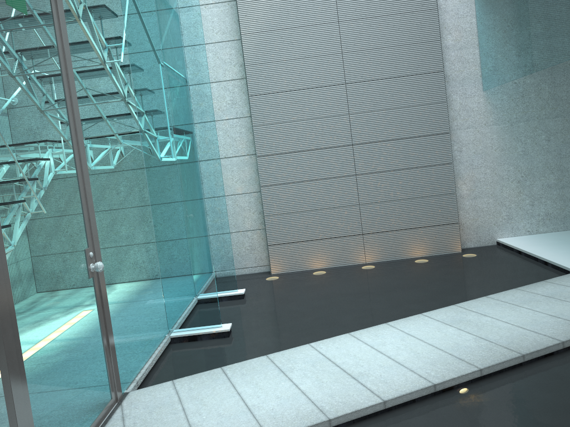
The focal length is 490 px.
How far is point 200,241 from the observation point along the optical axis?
11.2ft

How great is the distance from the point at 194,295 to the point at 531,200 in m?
3.76

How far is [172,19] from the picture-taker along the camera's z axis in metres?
3.32

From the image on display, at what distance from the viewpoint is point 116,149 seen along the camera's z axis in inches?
114

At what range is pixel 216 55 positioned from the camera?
519cm

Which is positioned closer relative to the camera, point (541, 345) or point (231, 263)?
point (541, 345)

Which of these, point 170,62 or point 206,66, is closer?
point 170,62

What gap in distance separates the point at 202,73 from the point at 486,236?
338 cm

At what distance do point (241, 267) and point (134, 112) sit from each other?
2.49 metres

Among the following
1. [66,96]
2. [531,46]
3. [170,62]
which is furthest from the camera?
[531,46]

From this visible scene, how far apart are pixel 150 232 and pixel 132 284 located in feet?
1.70

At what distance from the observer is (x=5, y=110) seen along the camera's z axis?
182 centimetres

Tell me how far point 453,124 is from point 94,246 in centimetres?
400

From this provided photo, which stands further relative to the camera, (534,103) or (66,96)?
(534,103)

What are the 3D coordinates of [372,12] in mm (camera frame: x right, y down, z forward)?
(878, -1845, 4942)

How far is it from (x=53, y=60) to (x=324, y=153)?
125 inches

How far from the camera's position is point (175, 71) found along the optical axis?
3.34 metres

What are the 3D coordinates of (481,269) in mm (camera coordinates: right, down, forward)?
(1729, 649, 4347)

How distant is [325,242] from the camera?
5132 mm

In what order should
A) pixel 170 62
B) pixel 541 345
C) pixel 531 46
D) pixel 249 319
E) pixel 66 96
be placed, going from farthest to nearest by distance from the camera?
pixel 531 46
pixel 249 319
pixel 170 62
pixel 541 345
pixel 66 96

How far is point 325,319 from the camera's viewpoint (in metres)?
3.54

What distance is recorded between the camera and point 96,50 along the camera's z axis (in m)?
2.78

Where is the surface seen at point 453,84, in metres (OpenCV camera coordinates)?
(1.77, -1.18, 5.16)
